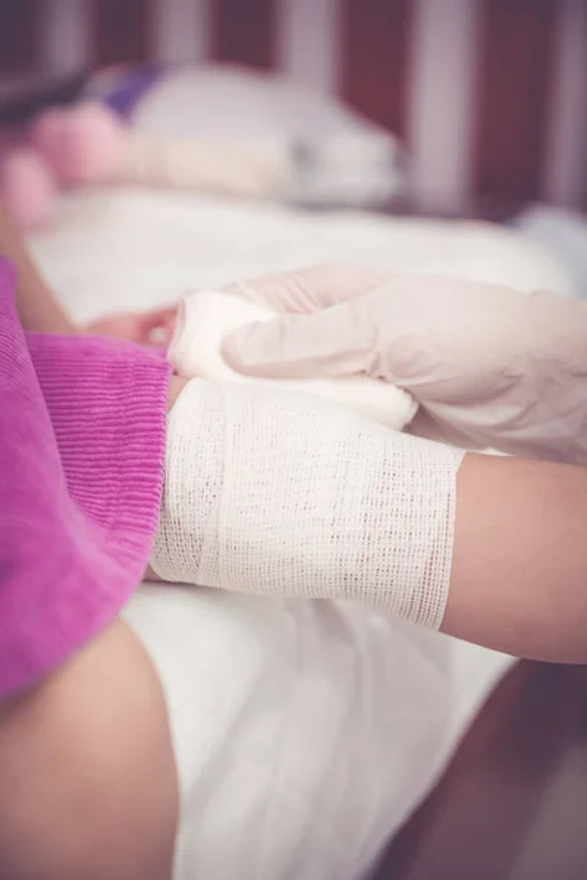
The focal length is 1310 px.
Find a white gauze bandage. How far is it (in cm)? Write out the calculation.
Location: (304, 503)
Edges: (166, 462), (451, 544)
Size in the image = sqrt((451 - 166)^2 + (544 - 462)^2) = 297 px
Real size: about 8.5 cm
Depth = focal length * real size / size in the image = 1310 * 8.5 / 297 = 37.5 cm
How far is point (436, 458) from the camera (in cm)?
38.3
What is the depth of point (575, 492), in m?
0.377
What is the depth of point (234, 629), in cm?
40.7
